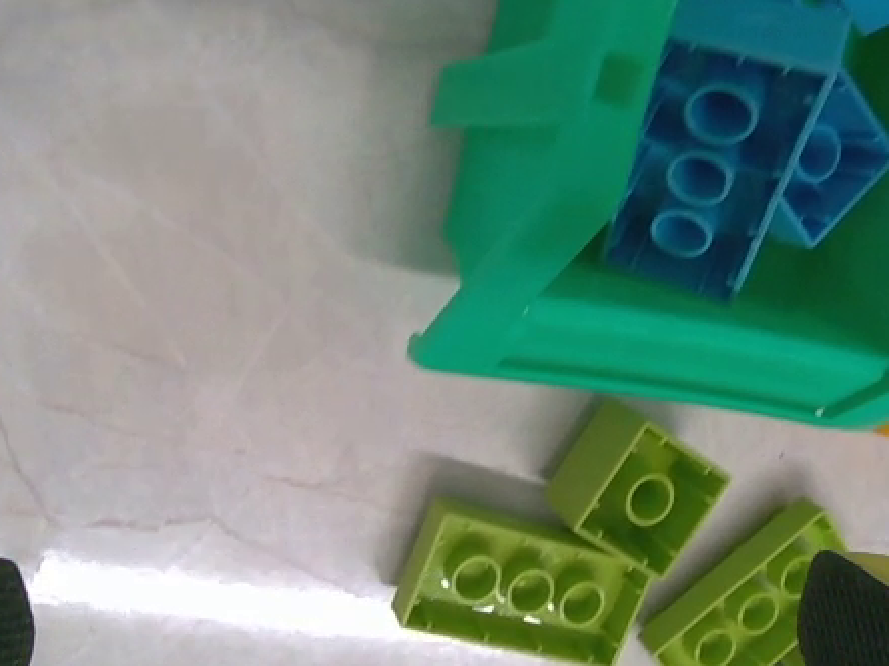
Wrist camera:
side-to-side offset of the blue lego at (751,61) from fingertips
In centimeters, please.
right: 6.2 centimeters

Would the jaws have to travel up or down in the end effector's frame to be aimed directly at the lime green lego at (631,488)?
down

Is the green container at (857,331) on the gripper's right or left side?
right

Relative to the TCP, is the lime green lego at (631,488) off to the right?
yes

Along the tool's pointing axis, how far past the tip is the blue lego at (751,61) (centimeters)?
~7.9 centimeters

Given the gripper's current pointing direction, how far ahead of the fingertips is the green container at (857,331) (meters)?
~0.098 meters

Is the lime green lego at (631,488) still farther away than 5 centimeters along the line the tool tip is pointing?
yes

